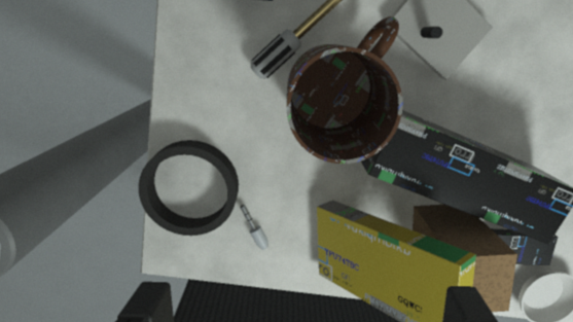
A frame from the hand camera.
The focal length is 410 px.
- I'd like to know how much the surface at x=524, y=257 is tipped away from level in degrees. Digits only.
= 0
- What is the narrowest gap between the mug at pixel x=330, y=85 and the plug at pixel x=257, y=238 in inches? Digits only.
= 4.1
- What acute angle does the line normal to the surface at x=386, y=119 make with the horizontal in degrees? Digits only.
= 0
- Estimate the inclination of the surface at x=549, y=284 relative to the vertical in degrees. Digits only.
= 90
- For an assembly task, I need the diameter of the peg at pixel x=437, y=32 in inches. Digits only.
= 0.4
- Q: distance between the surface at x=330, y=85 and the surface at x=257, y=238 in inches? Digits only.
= 6.8
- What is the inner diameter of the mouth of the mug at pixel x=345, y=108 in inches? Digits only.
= 3.1
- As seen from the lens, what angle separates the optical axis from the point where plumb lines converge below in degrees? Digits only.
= 17
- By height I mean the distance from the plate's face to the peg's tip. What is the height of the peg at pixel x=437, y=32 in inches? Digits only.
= 1.2
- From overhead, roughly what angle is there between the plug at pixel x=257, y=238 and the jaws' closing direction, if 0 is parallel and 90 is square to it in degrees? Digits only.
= 65
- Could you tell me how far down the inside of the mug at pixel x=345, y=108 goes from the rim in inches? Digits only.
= 4.1
